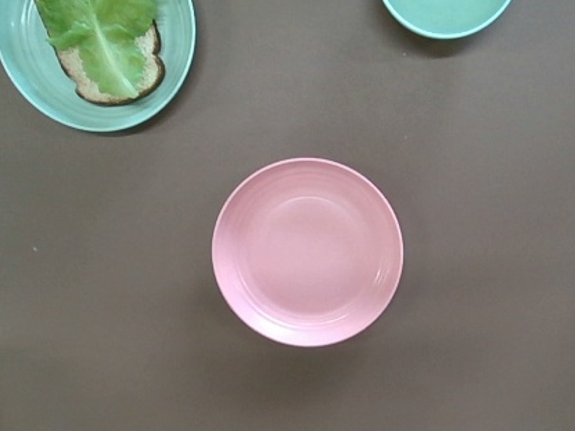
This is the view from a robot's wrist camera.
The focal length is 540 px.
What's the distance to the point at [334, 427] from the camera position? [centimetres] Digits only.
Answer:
59.4
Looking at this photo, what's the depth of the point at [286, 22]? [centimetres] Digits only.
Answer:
56.0
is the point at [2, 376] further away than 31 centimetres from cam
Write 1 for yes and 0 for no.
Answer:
1
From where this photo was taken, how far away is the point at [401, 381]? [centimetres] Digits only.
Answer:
58.1
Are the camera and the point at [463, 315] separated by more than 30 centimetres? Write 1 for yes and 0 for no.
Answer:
1
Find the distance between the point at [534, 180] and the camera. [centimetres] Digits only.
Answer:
54.5
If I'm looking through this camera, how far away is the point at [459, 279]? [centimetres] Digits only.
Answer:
56.3
